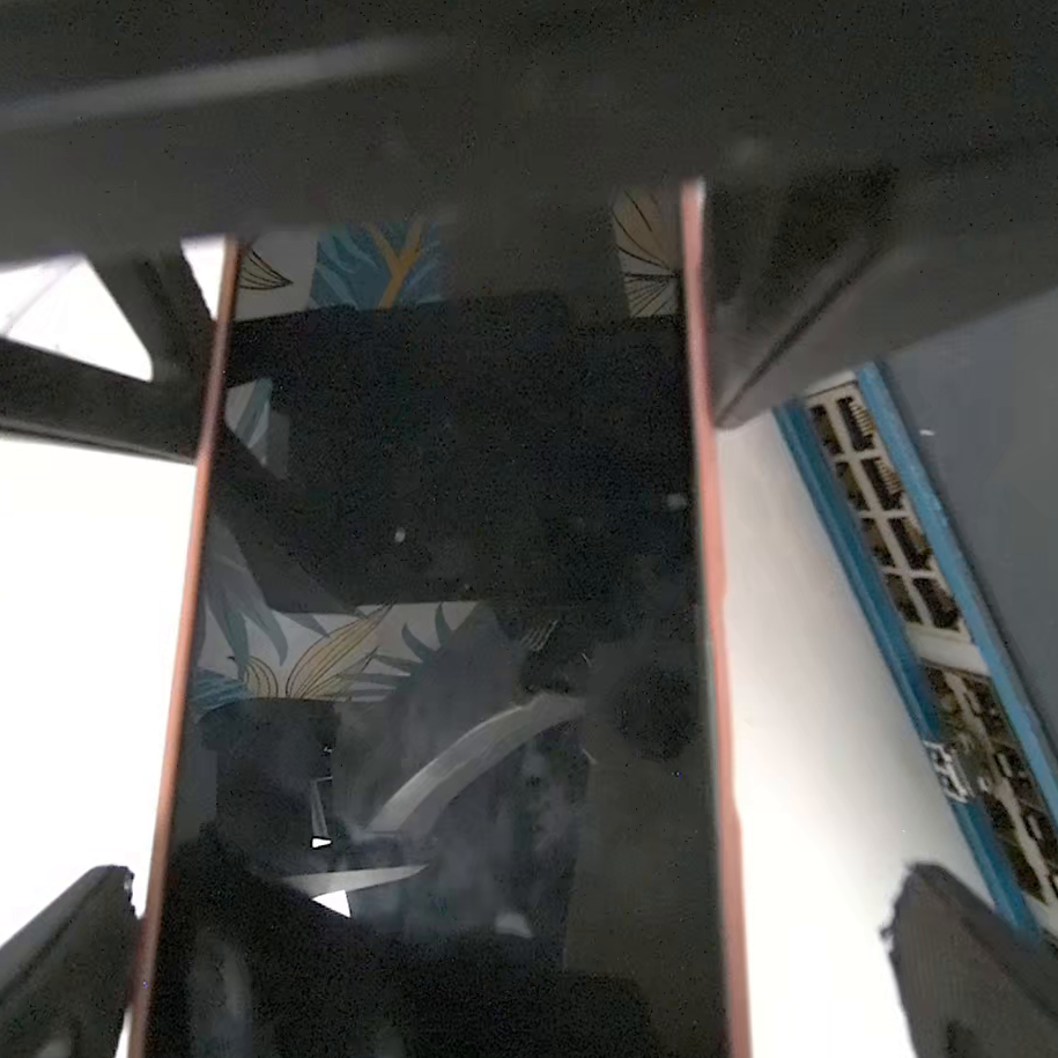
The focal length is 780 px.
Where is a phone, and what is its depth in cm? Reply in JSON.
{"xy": [442, 970], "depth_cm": 8.9}
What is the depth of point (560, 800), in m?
0.09
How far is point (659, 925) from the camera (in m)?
0.09
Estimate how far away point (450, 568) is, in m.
0.10
